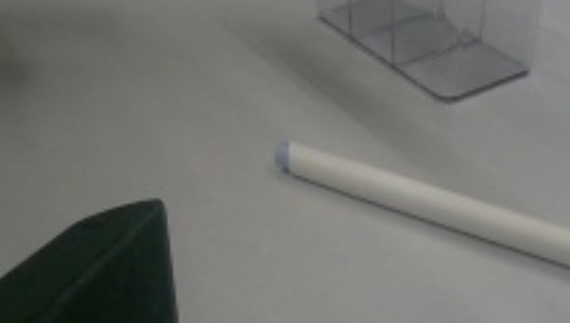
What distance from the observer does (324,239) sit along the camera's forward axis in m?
0.219

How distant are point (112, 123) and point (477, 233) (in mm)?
172

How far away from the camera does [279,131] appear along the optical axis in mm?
277

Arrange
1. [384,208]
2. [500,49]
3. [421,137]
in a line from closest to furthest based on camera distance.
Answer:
1. [384,208]
2. [421,137]
3. [500,49]

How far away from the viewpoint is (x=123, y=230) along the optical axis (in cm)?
7.7

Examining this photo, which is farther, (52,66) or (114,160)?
(52,66)

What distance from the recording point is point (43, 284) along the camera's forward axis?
67 mm

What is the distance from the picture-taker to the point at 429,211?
21.6 cm

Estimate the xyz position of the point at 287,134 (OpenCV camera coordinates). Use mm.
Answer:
(2, -12, 275)

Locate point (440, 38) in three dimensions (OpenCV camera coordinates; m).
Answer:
(0.072, -0.057, 0.279)

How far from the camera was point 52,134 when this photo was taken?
0.948 feet

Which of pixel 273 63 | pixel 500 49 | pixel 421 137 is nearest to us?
pixel 421 137

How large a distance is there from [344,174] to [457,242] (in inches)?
1.98

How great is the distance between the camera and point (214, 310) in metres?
0.198

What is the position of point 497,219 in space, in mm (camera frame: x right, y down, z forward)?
(73, 20, 204)

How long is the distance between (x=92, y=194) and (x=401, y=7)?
0.521 feet

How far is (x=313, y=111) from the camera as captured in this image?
0.289 metres

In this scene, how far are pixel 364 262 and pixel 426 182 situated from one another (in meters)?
0.050

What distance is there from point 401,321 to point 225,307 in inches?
2.19

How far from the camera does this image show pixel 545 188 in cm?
22.9

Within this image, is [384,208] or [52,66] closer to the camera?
[384,208]

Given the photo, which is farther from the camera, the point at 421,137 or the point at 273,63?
the point at 273,63

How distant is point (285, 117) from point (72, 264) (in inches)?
8.65
